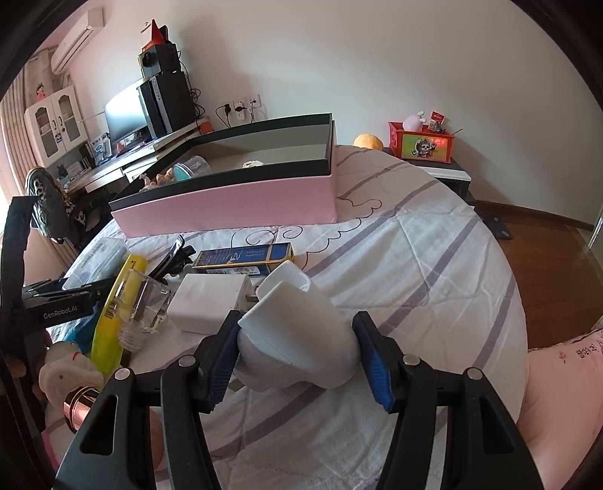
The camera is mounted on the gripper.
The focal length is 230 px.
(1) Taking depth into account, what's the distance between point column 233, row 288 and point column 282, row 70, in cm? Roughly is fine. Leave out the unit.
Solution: 135
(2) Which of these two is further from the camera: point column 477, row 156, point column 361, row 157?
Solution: point column 477, row 156
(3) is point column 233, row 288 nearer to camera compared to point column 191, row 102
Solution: yes
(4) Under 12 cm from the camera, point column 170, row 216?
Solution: no
